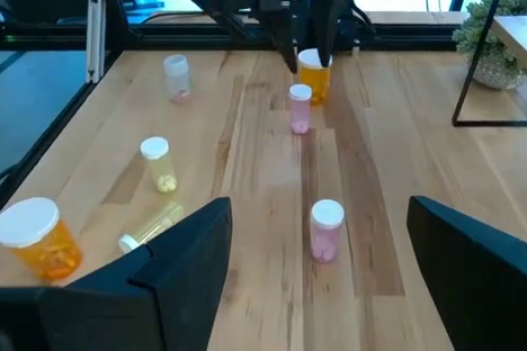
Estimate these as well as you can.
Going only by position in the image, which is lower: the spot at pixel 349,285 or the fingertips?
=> the spot at pixel 349,285
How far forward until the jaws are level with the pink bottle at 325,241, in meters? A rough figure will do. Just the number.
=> 0.17
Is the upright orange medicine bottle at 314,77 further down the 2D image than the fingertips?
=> no
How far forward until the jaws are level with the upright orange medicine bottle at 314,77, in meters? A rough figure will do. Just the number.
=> 0.40
